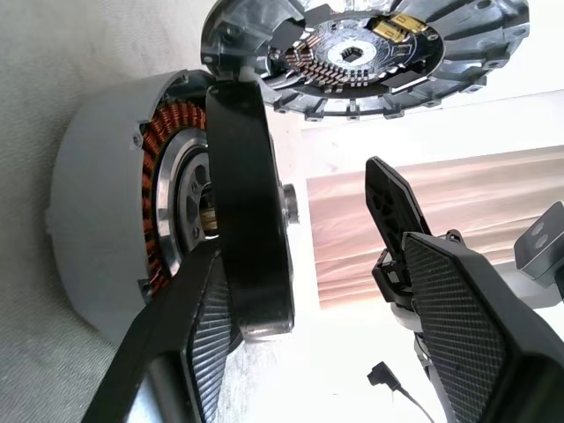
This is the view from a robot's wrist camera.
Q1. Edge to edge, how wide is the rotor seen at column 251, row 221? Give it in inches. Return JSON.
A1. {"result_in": 0.6}

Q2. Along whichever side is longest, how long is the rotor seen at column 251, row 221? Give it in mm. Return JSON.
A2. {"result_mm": 65}

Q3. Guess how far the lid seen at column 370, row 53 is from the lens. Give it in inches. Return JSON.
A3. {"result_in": 4.2}

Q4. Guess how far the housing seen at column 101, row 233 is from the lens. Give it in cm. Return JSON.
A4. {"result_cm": 7.9}

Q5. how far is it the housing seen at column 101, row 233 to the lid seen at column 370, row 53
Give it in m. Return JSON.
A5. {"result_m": 0.092}

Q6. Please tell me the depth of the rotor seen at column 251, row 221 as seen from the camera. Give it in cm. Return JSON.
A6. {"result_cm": 7.9}

